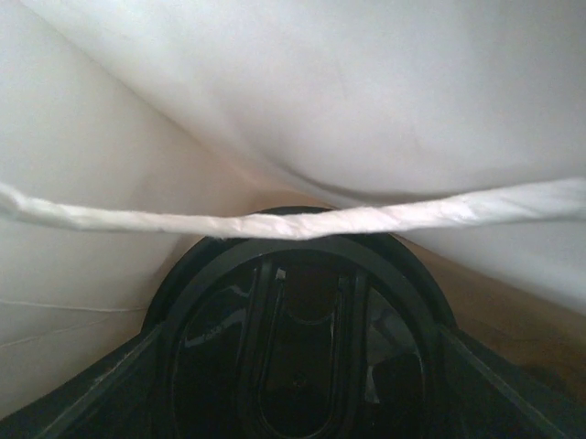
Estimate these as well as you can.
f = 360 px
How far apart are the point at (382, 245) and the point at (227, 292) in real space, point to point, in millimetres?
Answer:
31 millimeters
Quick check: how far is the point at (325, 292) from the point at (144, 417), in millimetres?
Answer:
39 millimeters
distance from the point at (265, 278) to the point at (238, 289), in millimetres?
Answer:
6 millimeters
